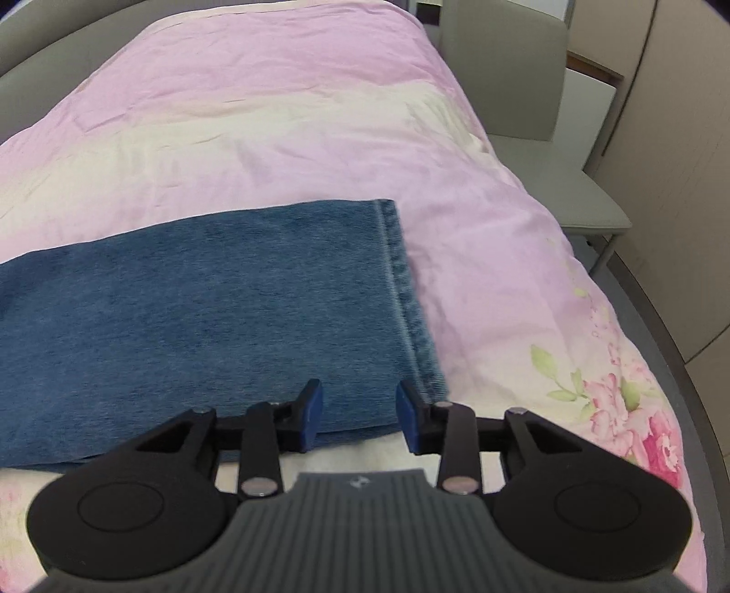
**Question:** Can you tell how far the point at <175, 148> is from the camera? (in inches) Return JSON.
**Answer:** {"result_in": 14.7}

**Question:** Is the grey chair located more distant from the camera compared to the point at <388, 429>? Return JSON.
**Answer:** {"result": true}

**Question:** Point to the bedspread, then give the depth in inches. Return JSON.
**Answer:** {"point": [283, 114], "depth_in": 16.4}

